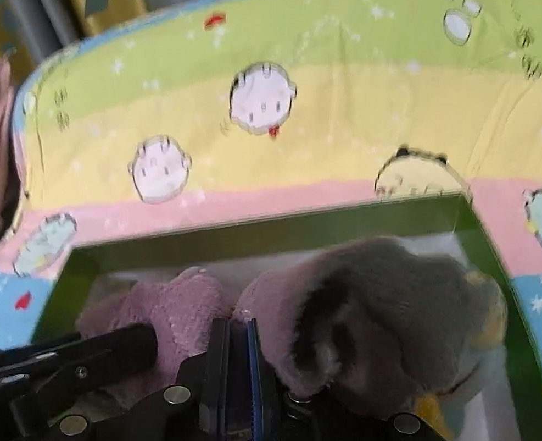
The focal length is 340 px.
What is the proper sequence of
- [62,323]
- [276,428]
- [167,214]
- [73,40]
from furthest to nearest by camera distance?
1. [73,40]
2. [167,214]
3. [62,323]
4. [276,428]

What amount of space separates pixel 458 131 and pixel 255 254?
24.3 cm

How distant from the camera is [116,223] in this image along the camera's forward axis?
0.354 meters

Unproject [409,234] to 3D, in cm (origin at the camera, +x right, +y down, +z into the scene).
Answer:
(8.7, 0.8, 20.1)

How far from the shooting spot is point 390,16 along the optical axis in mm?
281

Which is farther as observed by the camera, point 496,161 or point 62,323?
point 496,161

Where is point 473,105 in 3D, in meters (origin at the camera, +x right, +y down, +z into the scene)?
(0.205, -0.117, 0.284)

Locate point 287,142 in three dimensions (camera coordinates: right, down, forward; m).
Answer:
(0.017, -0.078, 0.333)

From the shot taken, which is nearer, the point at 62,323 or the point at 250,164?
the point at 62,323

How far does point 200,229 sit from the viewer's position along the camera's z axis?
0.201 meters

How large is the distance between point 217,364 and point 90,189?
1.266ft

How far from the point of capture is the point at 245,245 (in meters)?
0.209

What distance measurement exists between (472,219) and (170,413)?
0.179 m

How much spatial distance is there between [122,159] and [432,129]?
34.7 cm

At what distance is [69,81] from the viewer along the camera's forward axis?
373 mm

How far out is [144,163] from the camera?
371 mm

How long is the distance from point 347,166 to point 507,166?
0.567ft

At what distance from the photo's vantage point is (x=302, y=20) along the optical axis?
11.78 inches

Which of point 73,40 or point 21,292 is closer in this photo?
point 21,292

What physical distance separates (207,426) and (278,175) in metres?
0.291

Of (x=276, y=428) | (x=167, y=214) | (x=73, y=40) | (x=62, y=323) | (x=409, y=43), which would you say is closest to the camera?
(x=276, y=428)

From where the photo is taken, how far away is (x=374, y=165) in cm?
32.3

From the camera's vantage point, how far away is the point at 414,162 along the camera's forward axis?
313 millimetres
